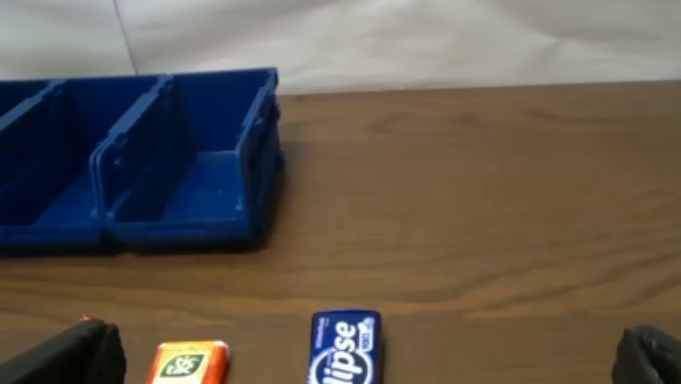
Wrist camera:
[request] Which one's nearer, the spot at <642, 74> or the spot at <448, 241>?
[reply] the spot at <448, 241>
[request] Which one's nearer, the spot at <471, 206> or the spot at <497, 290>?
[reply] the spot at <497, 290>
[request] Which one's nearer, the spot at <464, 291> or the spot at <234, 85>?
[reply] the spot at <464, 291>
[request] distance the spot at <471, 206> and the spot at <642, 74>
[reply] 31.9 centimeters
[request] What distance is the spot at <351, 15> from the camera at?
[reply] 55.5 centimeters
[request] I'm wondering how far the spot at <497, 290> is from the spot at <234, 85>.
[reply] 28.4 centimeters
